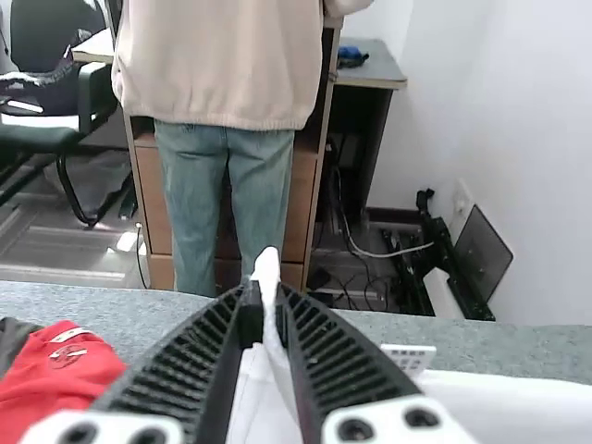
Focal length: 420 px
Q: distance from point (x=339, y=408) to point (x=400, y=229)? Answer in inches.
A: Roughly 70.9 inches in a straight line.
Q: distance from point (x=363, y=421) to point (x=178, y=382)? Answer in inches.
A: Roughly 1.5 inches in a straight line.
Q: distance from point (x=255, y=30) to point (x=314, y=173)? Answer in inches.
A: Roughly 18.7 inches in a straight line.
Q: When you look at this picture and think about how far things are from the camera, which would you say is nearer, point (x=178, y=382) or point (x=146, y=169)?
A: That would be point (x=178, y=382).
Q: What's the distance to point (x=314, y=173) from the camera position? Answer in inches.
A: Approximately 46.4 inches.
Q: Which of these is closer to the viewer: point (x=363, y=421) or point (x=400, y=229)?
A: Point (x=363, y=421), it seems.
Q: Point (x=339, y=408) closer than point (x=255, y=30)? Reply YES or NO.
A: YES
